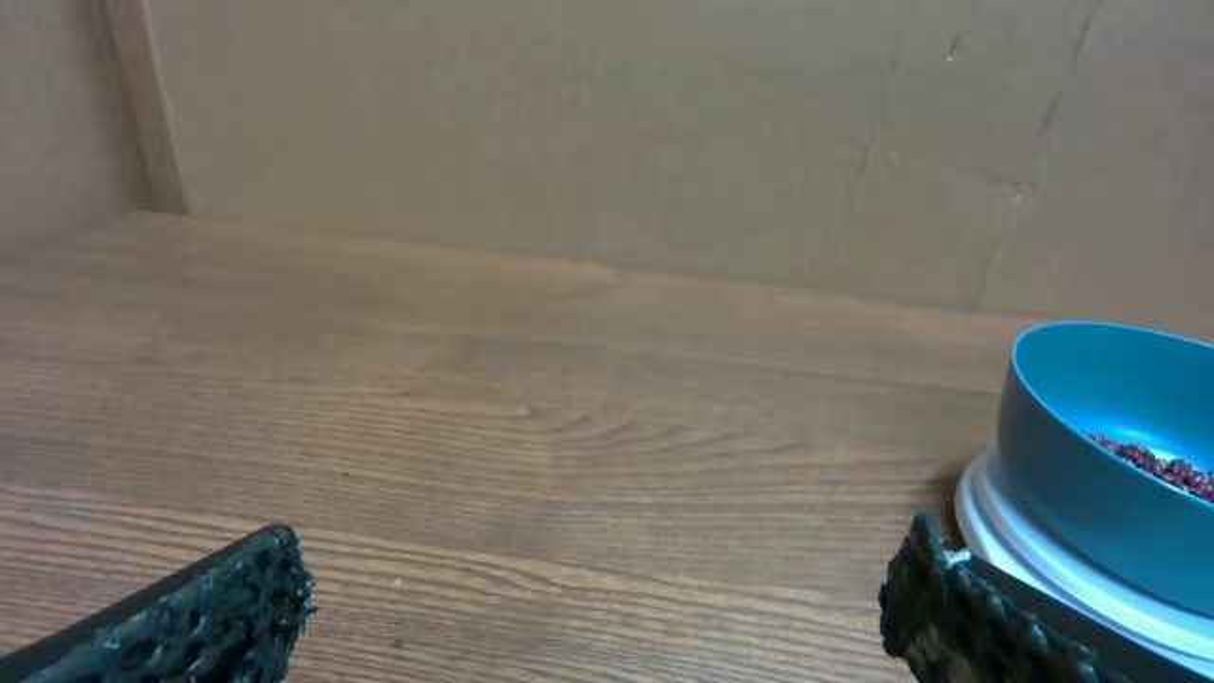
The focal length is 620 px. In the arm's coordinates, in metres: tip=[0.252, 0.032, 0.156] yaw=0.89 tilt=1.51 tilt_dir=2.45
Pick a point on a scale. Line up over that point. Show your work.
Scale: at (1010, 539)
Where the gripper would land: below the picture
Gap right in the picture ≈ 0.211 m
Gap up in the picture ≈ 0.145 m
Picture right, in the arm's axes = (cos(yaw), sin(yaw)) = (cos(0.89), sin(0.89)) = (0.629, 0.777)
Picture up, in the arm's axes = (-sin(yaw), cos(yaw)) = (-0.777, 0.629)
Move = gap right · picture right + gap up · picture up = 0.211 · (0.629, 0.777) + 0.145 · (-0.777, 0.629) = (0.020, 0.255) m
Goal = tip + move = (0.252, 0.032) + (0.020, 0.255) = (0.272, 0.287) m
Length of the move = √(0.020² + 0.255²) = 0.256 m
Already lined up (within 0.02 m)? 0.256 ≥ 0.02, so no
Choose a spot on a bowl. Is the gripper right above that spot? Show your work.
Bowl: at (1114, 380)
Where the gripper would land: below the picture
Gap right in the picture ≈ 0.304 m
Gap up in the picture ≈ 0.230 m
Picture right, in the arm's axes = (cos(yaw), sin(yaw)) = (cos(0.89), sin(0.89)) = (0.629, 0.777)
Picture up, in the arm's axes = (-sin(yaw), cos(yaw)) = (-0.777, 0.629)
Move = gap right · picture right + gap up · picture up = 0.304 · (0.629, 0.777) + 0.230 · (-0.777, 0.629) = (0.013, 0.381) m
Goal = tip + move = (0.252, 0.032) + (0.013, 0.381) = (0.265, 0.413) m
Length of the move = √(0.013² + 0.381²) = 0.381 m
Lined up (within 0.02 m)? 0.381 ≥ 0.02, so no
